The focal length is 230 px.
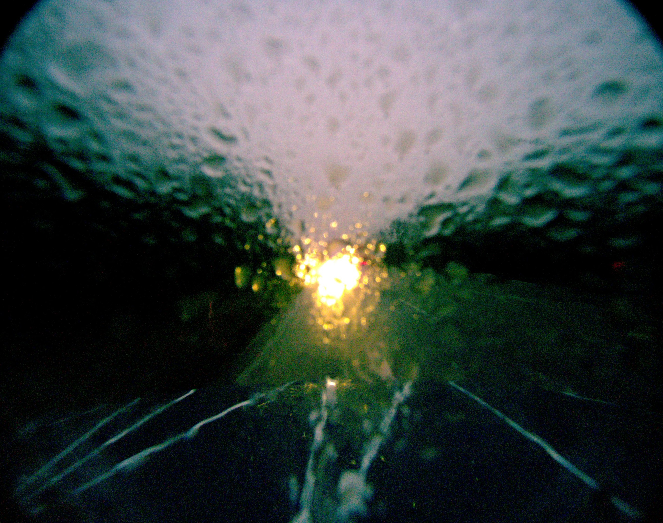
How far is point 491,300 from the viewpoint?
28.7 ft

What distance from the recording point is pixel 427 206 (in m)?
67.4

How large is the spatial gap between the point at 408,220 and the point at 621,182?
55.1 meters

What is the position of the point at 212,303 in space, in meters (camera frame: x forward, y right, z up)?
(11.08, -5.72, -1.88)

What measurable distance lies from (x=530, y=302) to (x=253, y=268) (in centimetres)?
1857

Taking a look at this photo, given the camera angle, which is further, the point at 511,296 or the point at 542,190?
the point at 542,190

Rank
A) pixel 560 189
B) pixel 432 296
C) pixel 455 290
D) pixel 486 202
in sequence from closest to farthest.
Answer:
pixel 432 296 < pixel 455 290 < pixel 560 189 < pixel 486 202

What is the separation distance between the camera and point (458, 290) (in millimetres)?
11245

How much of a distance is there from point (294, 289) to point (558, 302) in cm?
1184

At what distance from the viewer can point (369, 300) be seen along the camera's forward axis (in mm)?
9479

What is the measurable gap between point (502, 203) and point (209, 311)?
29536 millimetres

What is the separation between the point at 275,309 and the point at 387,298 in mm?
4588

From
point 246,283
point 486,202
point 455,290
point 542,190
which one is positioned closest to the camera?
point 455,290

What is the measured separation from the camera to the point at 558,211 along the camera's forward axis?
22.4 m

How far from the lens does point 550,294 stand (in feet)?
30.4

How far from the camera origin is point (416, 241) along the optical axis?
209 feet

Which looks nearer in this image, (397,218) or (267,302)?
(267,302)

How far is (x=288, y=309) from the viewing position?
8.46m

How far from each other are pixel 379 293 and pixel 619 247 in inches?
546

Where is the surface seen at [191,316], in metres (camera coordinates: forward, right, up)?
(9.69, -5.87, -2.16)

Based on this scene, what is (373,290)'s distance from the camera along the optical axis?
12460mm

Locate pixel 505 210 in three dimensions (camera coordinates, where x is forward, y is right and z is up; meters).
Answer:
(28.61, 21.20, 6.61)

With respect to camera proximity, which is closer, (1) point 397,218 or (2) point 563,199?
(2) point 563,199
